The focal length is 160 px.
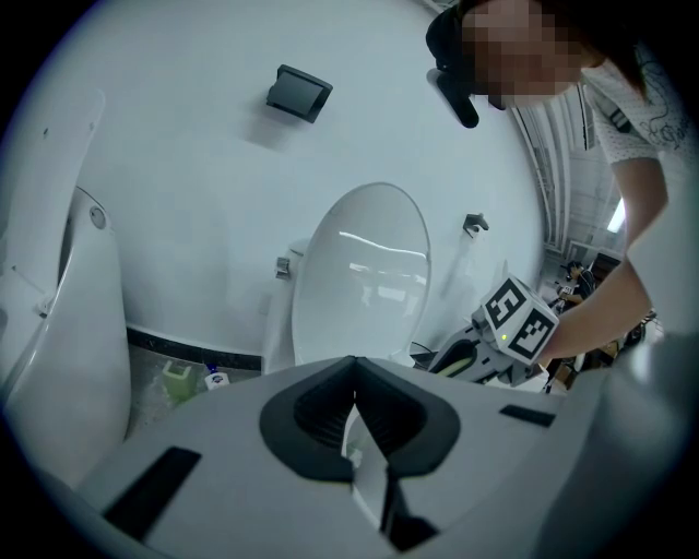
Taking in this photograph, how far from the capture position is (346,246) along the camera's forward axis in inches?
12.49

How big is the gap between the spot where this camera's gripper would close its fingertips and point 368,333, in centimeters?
28.2

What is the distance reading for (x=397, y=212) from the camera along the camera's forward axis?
1.197 ft

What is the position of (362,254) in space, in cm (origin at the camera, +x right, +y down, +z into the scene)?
(2.2, -4.9, 33.8)

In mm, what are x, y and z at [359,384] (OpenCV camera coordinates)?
(5, 66, 92)

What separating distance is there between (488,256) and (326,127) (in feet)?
4.782

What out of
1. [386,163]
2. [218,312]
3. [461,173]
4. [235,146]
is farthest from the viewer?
[461,173]

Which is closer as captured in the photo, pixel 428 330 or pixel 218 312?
pixel 218 312

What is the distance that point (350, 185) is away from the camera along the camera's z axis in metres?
0.540

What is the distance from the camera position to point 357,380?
95 mm

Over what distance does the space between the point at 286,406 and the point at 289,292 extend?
0.246 metres

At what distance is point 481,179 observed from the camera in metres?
0.833

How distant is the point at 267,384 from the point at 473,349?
0.862 ft

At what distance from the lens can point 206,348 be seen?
19.71 inches

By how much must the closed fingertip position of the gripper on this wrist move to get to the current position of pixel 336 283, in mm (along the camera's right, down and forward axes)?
(-37, -44, 211)

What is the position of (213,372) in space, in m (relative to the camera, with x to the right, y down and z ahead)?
(-0.530, 0.363, 0.472)

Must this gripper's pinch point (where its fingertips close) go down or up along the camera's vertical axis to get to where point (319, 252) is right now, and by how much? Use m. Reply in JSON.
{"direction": "up", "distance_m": 0.100}

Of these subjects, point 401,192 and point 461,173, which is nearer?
point 401,192

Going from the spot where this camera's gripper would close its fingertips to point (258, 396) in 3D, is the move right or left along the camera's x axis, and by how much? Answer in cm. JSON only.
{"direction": "left", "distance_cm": 4.8}

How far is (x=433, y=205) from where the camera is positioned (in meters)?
0.727

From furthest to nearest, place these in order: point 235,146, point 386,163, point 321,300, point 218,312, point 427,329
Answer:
point 427,329
point 386,163
point 218,312
point 235,146
point 321,300

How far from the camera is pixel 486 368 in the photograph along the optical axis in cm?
15.9

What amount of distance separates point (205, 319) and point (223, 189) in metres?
0.451

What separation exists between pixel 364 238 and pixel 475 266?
1190mm

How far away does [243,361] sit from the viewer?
1.887 feet

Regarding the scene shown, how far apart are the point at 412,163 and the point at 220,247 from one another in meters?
0.806

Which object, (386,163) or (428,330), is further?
(428,330)
